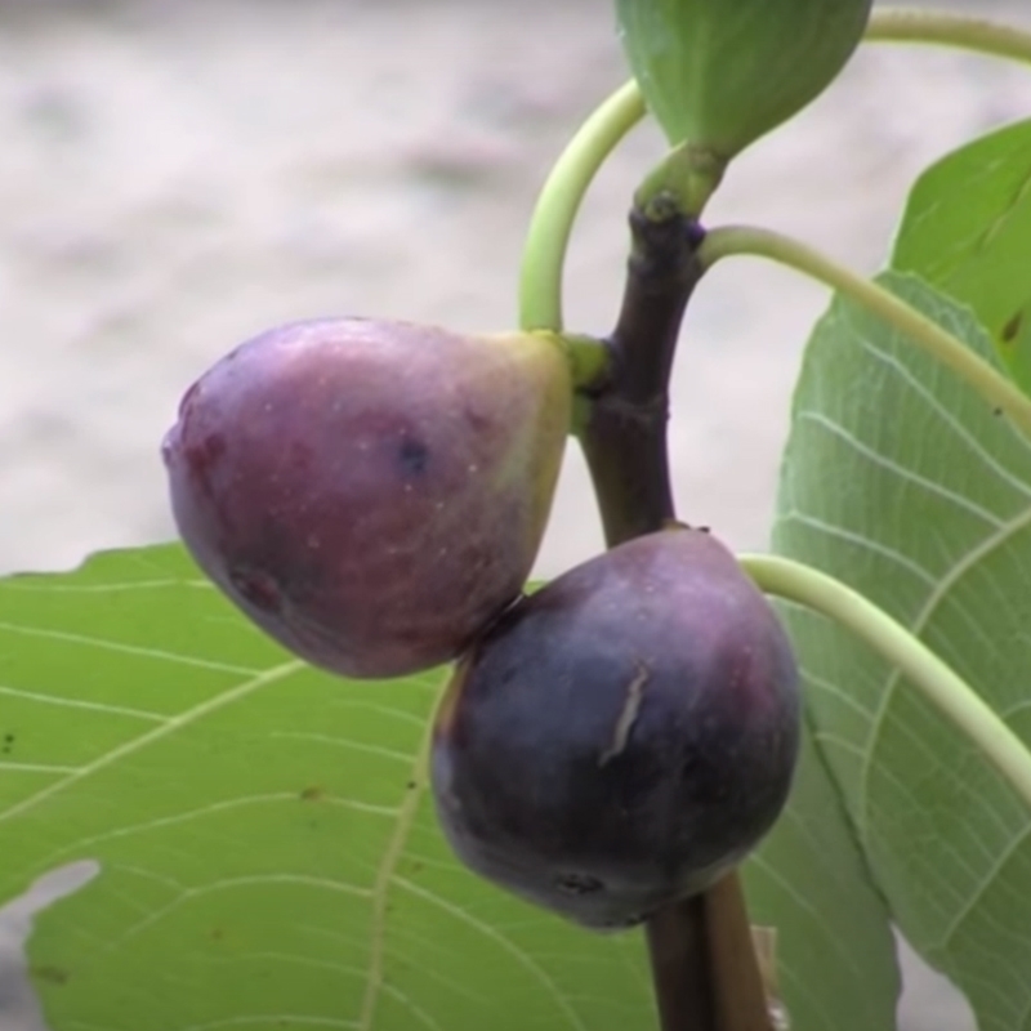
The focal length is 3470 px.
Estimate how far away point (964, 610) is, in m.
0.53
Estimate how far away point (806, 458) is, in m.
0.55
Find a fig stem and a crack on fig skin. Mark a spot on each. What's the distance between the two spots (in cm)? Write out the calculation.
Fig stem: pixel (635, 509), depth ≈ 42.2 cm
Crack on fig skin: pixel (626, 715), depth ≈ 38.6 cm
Gap across the image ≈ 2.3 cm
Depth gap = 42.2 - 38.6 = 3.6 cm
Straight-line distance = √(gap across the image² + depth gap²) = √(2.3² + 3.6²) = 4.3 cm
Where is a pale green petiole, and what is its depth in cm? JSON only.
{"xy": [566, 206], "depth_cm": 43.1}
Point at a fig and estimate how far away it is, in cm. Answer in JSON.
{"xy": [371, 485], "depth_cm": 38.2}
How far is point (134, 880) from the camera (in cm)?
54.3
